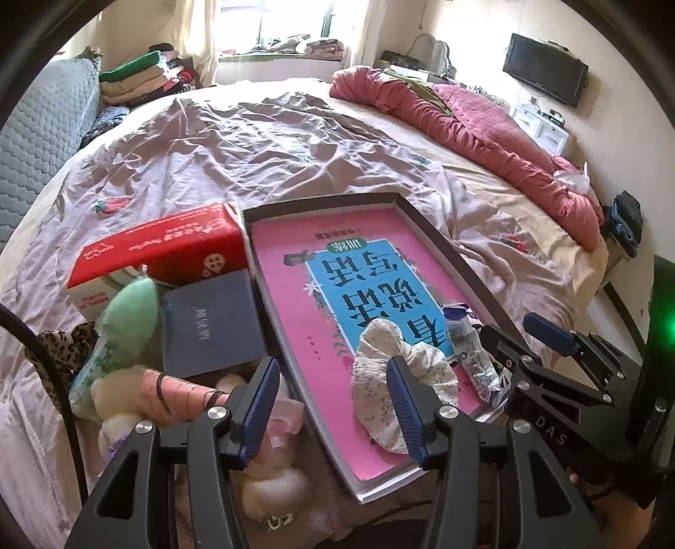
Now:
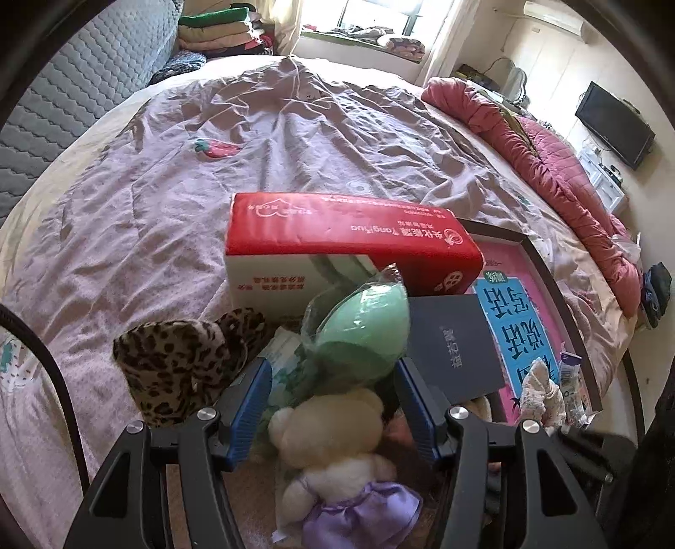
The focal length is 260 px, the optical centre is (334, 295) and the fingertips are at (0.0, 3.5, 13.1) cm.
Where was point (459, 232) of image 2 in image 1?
[226, 218]
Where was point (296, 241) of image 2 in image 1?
[94, 270]
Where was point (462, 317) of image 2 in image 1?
[220, 294]
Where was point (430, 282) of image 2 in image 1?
[194, 270]
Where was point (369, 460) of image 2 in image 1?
[130, 415]
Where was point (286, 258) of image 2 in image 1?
[90, 282]
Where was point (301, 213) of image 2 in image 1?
[107, 249]
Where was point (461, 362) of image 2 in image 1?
[209, 335]
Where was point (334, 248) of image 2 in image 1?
[112, 267]
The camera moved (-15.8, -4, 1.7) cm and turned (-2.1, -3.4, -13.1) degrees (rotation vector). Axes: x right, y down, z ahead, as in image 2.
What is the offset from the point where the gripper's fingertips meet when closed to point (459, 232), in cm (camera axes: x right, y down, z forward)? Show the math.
Same point in image 1: (226, 218)
Lens distortion: too large to triangulate
Depth ≈ 18.1 cm
Right of the camera ≈ 9.7 cm
Down from the camera ≈ -4.9 cm
Offset = (right, down, depth) − fingertips = (9.7, -4.9, 18.1) − (0.0, 3.5, 13.1) = (9.7, -8.4, 5.0) cm
Between the fingers? no
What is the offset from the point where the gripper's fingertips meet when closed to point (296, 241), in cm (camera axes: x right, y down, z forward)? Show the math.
Same point in image 1: (94, 270)
Lens distortion: too large to triangulate
Depth ≈ 13.8 cm
Right of the camera = (x − centre x) × depth ÷ focal length = (296 − 334) × 13.8 ÷ 260 = -2.0 cm
Down from the camera = (y − centre y) × depth ÷ focal length = (241 − 295) × 13.8 ÷ 260 = -2.9 cm
Offset = (right, down, depth) − fingertips = (-2.0, -2.9, 13.8) − (0.0, 3.5, 13.1) = (-2.0, -6.4, 0.7) cm
Between the fingers? no
